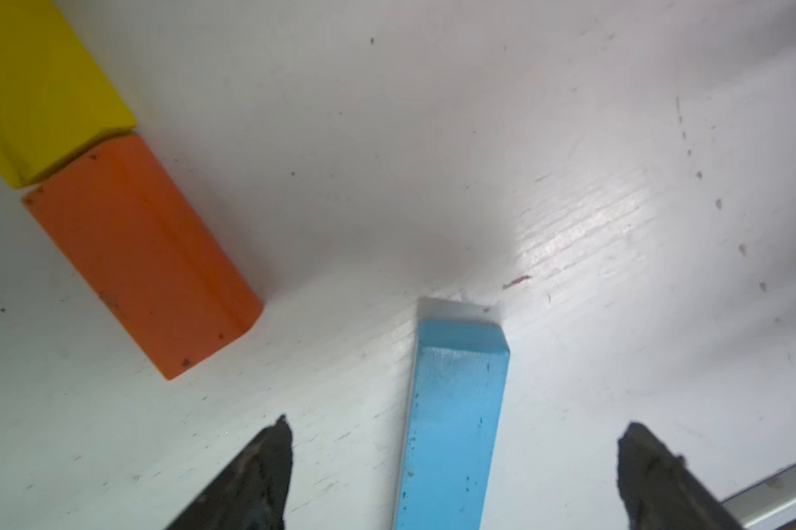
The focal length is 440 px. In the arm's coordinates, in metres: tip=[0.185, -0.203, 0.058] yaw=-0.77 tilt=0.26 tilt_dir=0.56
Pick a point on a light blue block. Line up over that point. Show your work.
Light blue block: at (451, 449)
Going straight down, the gripper lands at: (449, 349)
Error right in the picture ≈ 0.000 m
Error up in the picture ≈ -0.035 m
Picture right, in the arm's axes = (cos(yaw), sin(yaw)) = (cos(-0.77), sin(-0.77)) = (0.718, -0.696)
Picture up, in the arm's axes = (-sin(yaw), cos(yaw)) = (0.696, 0.718)
Move = error right * picture right + error up * picture up = 0.000 * (0.718, -0.696) + (-0.035) * (0.696, 0.718) = (-0.024, -0.025) m
Target = tip + move = (0.185, -0.203) + (-0.024, -0.025) = (0.161, -0.228) m
Distance to move = sqrt((-0.024)^2 + (-0.025)^2) = 0.035 m
Already lined up (within 0.02 m)? 0.035 >= 0.02, so no
